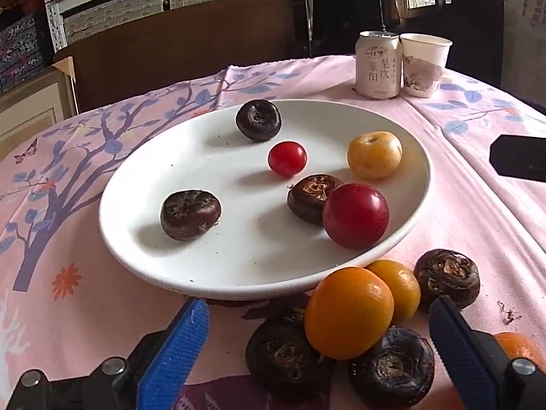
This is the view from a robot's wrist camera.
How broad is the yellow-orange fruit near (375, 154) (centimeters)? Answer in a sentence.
The width across the yellow-orange fruit near (375, 154) works out to 4.3 cm.
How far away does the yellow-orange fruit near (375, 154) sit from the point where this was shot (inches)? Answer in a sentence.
The range from the camera to the yellow-orange fruit near (375, 154) is 9.3 in.
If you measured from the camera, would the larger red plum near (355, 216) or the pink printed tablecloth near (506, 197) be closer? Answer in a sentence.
In the depth comparison of the larger red plum near (355, 216) and the pink printed tablecloth near (506, 197), the closer one is the larger red plum.
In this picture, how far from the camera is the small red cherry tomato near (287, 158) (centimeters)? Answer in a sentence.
The estimated depth of the small red cherry tomato near (287, 158) from the camera is 25.2 cm.
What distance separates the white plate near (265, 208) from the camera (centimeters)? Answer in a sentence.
The distance from the camera to the white plate near (265, 208) is 23.5 cm.
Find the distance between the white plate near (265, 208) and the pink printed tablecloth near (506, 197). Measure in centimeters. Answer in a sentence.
The direct distance between the white plate near (265, 208) and the pink printed tablecloth near (506, 197) works out to 20.1 cm.
